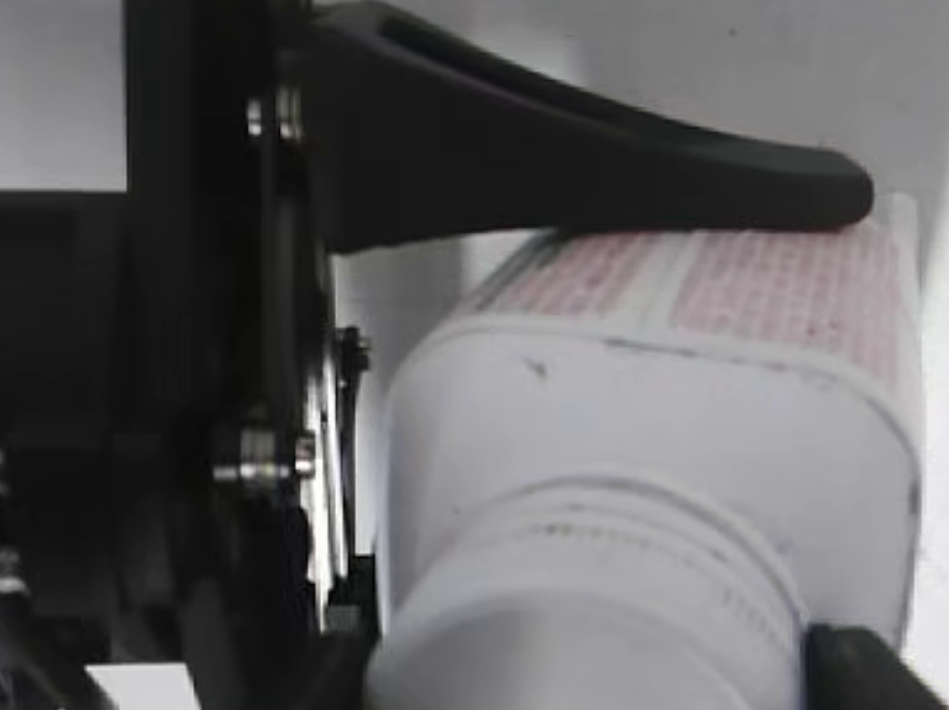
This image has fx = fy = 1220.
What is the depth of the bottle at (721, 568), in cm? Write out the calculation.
Real span ≈ 5.3 cm
Edge pixels: (377, 545), (910, 582)
Span in pixels = √((910 − 377)² + (582 − 545)²) = 534 px
Depth = focal length × real span ÷ span in pixels = 1220 × 5.3 ÷ 534 = 12.1 cm
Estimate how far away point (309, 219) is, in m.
0.141
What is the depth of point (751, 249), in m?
0.143
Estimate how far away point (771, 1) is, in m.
0.184
